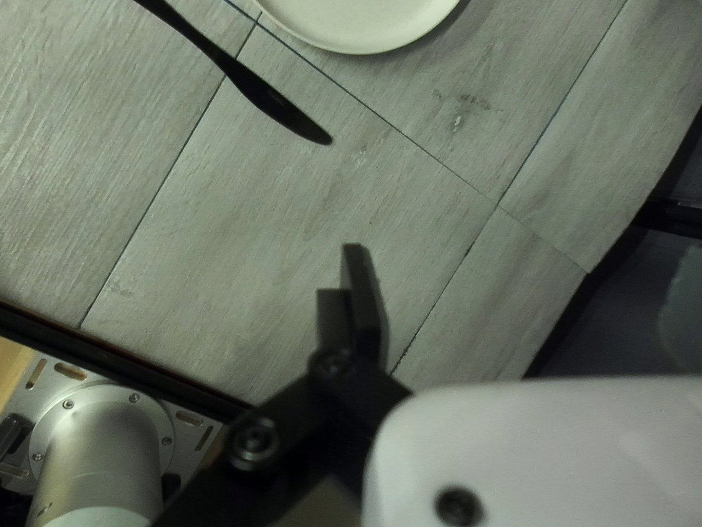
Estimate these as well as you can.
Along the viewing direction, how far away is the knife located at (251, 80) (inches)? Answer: roughly 17.5 inches
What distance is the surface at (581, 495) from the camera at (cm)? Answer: roughly 7.0 centimetres
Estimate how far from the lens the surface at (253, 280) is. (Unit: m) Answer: roughly 0.494 metres
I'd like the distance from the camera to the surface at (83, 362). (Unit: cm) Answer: roughly 43.8 centimetres
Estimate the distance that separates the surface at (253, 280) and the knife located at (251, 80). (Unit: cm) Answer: roughly 18.2 centimetres
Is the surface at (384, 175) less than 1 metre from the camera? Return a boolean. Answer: true
